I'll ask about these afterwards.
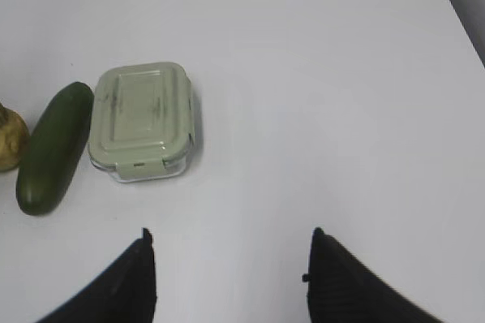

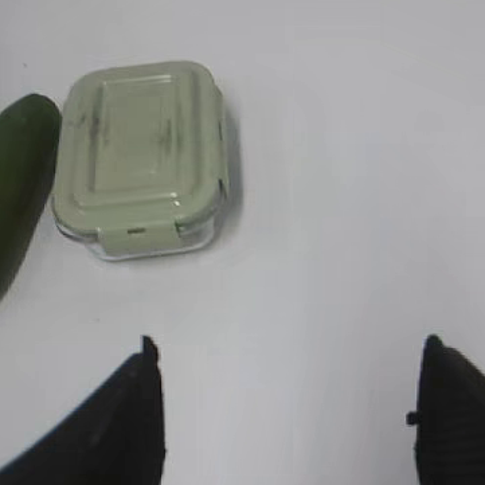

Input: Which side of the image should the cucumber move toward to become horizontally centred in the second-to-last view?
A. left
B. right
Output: B. right
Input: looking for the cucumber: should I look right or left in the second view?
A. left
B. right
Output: A. left
